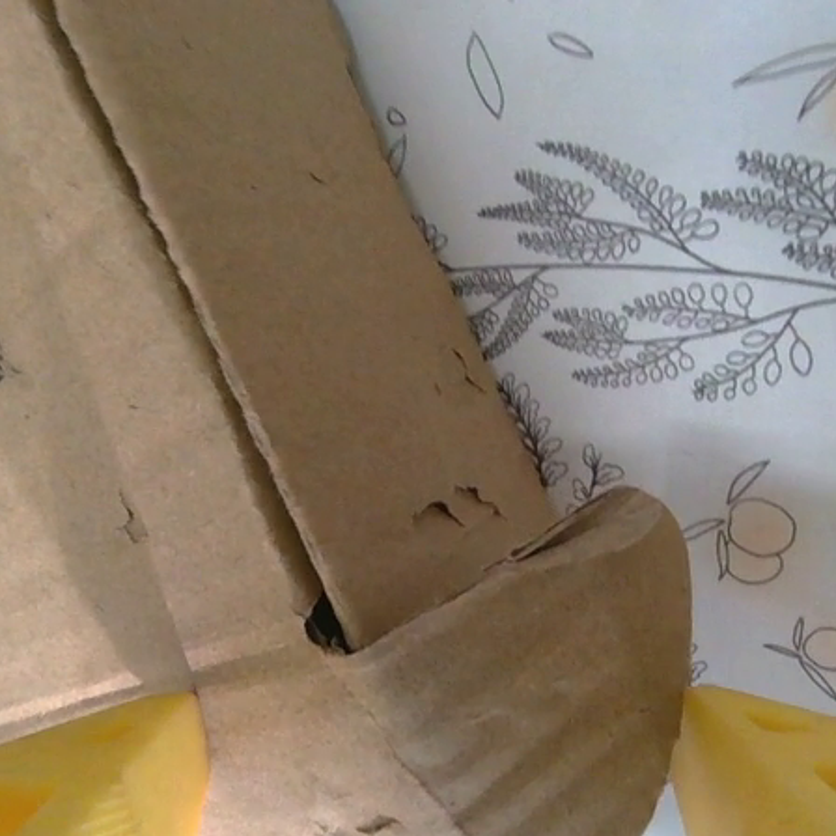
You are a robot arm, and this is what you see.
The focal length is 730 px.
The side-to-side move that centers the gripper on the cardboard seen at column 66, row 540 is 51 millimetres to the left.
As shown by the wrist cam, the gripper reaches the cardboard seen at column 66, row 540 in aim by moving up.
